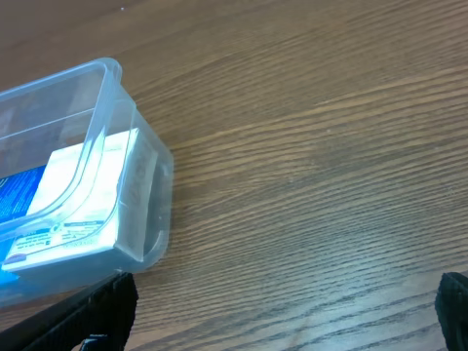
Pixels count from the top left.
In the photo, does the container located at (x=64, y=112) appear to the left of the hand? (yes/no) Yes
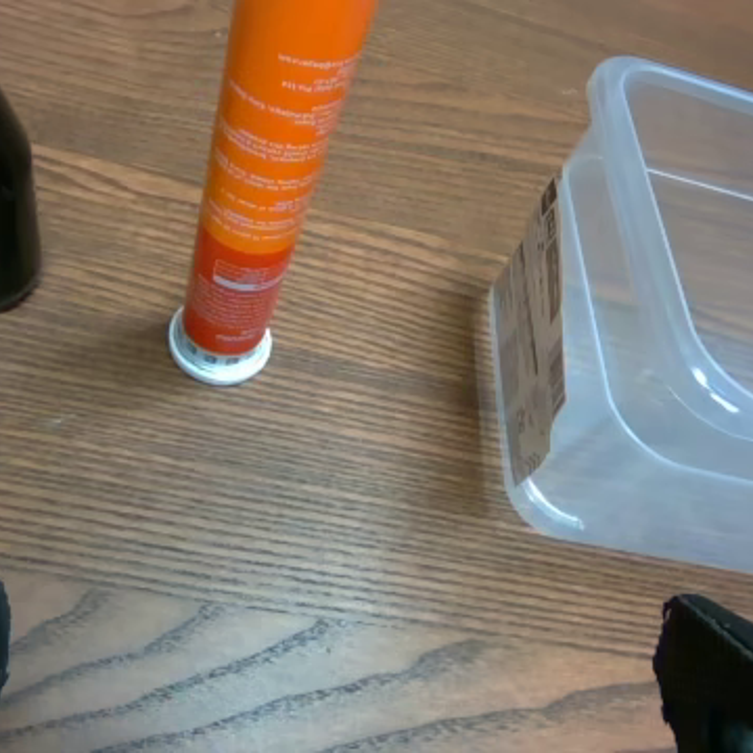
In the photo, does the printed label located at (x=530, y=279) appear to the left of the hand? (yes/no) No
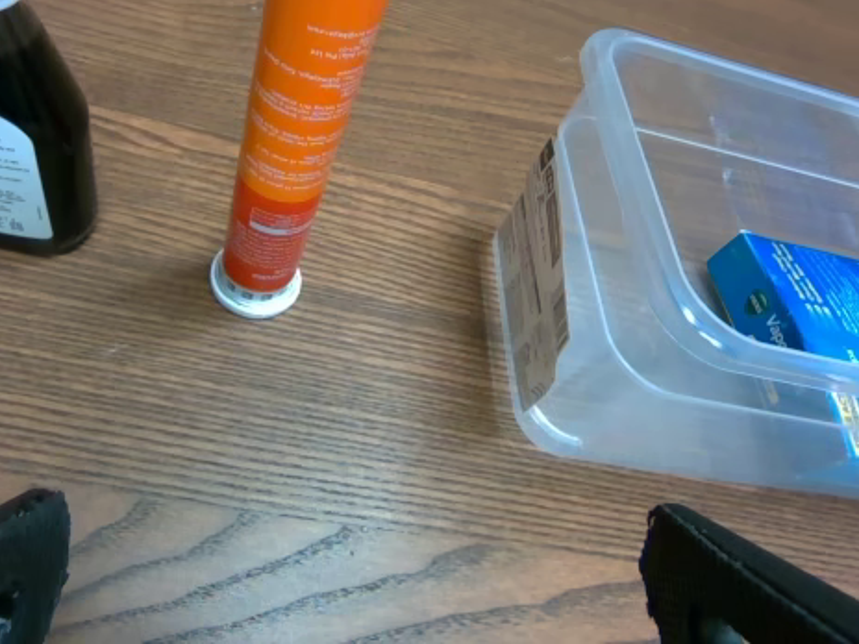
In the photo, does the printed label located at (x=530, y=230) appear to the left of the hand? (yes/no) No
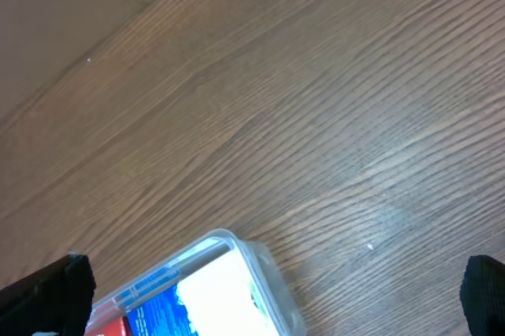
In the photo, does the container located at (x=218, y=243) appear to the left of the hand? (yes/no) Yes
